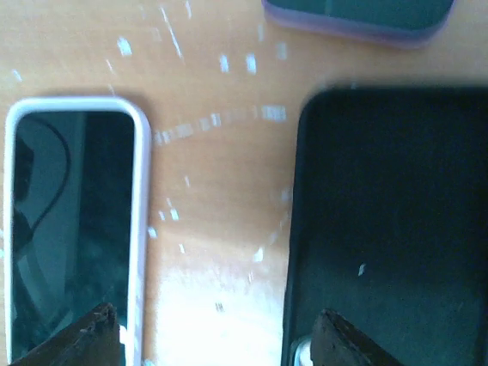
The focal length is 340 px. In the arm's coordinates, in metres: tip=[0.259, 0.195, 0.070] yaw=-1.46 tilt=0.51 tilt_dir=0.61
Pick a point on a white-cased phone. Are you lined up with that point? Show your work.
White-cased phone: at (76, 241)
Going straight down, the gripper lands at: (253, 269)
Error right in the image ~ -0.086 m
Error up in the image ~ 0.012 m
Image right, in the arm's axes = (cos(yaw), sin(yaw)) = (cos(-1.46), sin(-1.46)) = (0.111, -0.994)
Image up, in the arm's axes = (-sin(yaw), cos(yaw)) = (0.994, 0.111)
Move = error right * image right + error up * image up = -0.086 * (0.111, -0.994) + 0.012 * (0.994, 0.111) = (0.002, 0.087) m
Target = tip + move = (0.259, 0.195) + (0.002, 0.087) = (0.261, 0.282) m
Length of the move = sqrt(0.002**2 + 0.087**2) = 0.087 m
Lined up (within 0.02 m)? 0.087 >= 0.02, so no
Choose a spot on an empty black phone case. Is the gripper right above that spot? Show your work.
Empty black phone case: at (393, 241)
Going straight down, the gripper lands at: (253, 269)
Error right in the image ~ 0.057 m
Error up in the image ~ 0.016 m
Image right, in the arm's axes = (cos(yaw), sin(yaw)) = (cos(-1.46), sin(-1.46)) = (0.111, -0.994)
Image up, in the arm's axes = (-sin(yaw), cos(yaw)) = (0.994, 0.111)
Move = error right * image right + error up * image up = 0.057 * (0.111, -0.994) + 0.016 * (0.994, 0.111) = (0.022, -0.055) m
Target = tip + move = (0.259, 0.195) + (0.022, -0.055) = (0.281, 0.140) m
Length of the move = sqrt(0.022**2 + (-0.055)**2) = 0.059 m
Lined up (within 0.02 m)? 0.059 >= 0.02, so no
